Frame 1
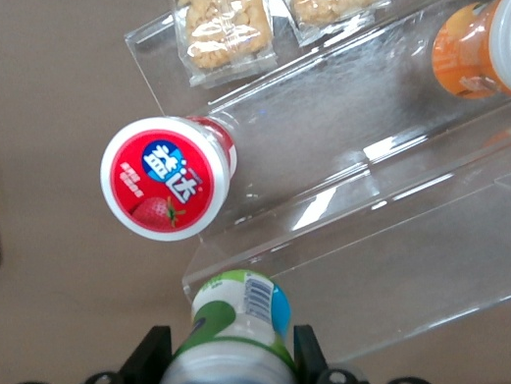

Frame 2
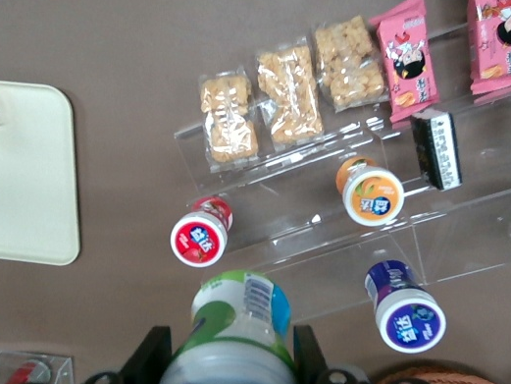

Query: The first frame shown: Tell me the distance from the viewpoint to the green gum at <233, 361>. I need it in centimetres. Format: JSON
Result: {"value_cm": 11.7}
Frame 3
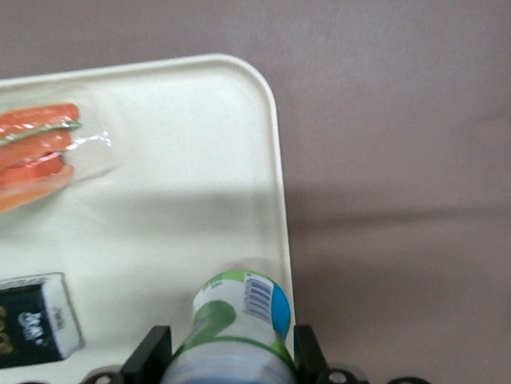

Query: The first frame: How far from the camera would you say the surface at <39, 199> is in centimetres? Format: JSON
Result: {"value_cm": 35.1}
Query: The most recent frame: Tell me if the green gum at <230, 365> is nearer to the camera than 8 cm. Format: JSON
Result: {"value": false}
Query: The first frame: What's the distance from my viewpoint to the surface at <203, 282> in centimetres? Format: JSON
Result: {"value_cm": 19.4}
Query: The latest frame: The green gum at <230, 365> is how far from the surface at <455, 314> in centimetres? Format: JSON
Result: {"value_cm": 19.3}
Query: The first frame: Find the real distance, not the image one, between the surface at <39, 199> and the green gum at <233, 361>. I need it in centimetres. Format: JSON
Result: {"value_cm": 30.7}
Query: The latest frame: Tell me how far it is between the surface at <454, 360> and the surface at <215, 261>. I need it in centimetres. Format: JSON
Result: {"value_cm": 17.8}
